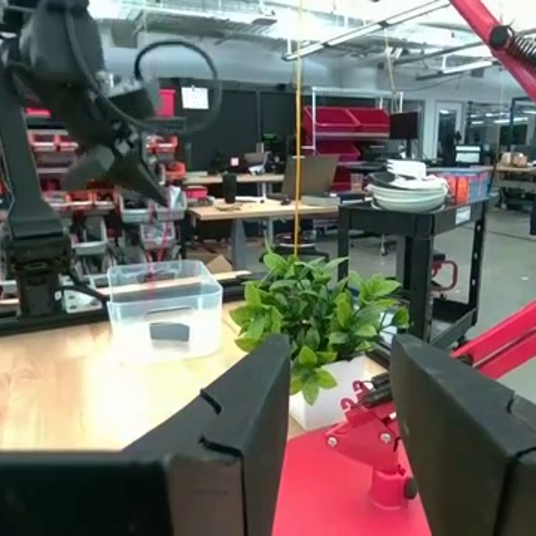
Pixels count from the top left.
(1) What's the distance from the claw tips to the plant at pixel (334, 319), in centimetres?
Solution: 28.7
